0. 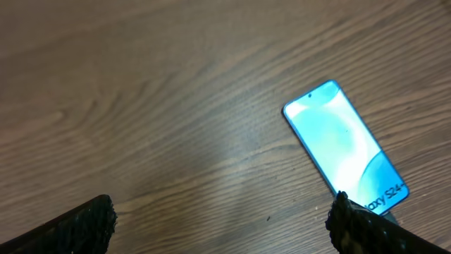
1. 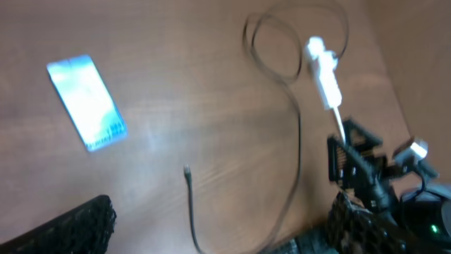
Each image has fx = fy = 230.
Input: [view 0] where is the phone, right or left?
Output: Right.
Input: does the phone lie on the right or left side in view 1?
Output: Left.
